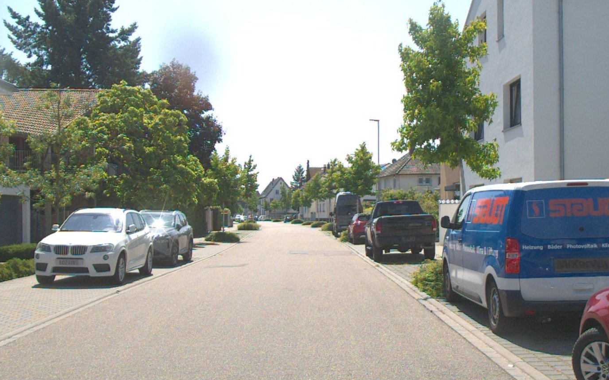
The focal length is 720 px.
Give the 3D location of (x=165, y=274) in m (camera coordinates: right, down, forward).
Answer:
(-3.85, 2.23, 19.94)

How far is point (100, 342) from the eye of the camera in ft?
29.2

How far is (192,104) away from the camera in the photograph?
55037mm

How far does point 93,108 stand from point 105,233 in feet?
85.5

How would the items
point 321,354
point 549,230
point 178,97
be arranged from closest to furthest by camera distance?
point 321,354
point 549,230
point 178,97

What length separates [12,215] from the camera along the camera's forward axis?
3214cm

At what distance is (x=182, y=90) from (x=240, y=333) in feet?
149

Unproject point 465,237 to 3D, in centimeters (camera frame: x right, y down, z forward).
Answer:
(245, 69, 1089)

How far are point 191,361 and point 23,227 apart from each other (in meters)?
28.5

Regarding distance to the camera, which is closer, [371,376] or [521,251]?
[371,376]

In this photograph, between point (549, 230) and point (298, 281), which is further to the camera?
point (298, 281)

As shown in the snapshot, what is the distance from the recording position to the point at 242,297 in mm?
13133

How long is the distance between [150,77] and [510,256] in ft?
180

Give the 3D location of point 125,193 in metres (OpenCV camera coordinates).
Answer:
(-9.33, 0.19, 37.72)

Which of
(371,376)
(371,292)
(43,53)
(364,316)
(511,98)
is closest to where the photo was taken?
(371,376)

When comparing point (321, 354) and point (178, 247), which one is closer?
point (321, 354)

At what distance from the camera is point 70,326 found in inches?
402

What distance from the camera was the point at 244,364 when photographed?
285 inches

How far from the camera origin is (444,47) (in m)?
14.5

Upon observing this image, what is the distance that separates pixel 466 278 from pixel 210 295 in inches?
201

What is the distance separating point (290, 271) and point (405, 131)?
5.74m

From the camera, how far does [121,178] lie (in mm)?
39649

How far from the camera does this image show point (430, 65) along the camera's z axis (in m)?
14.4
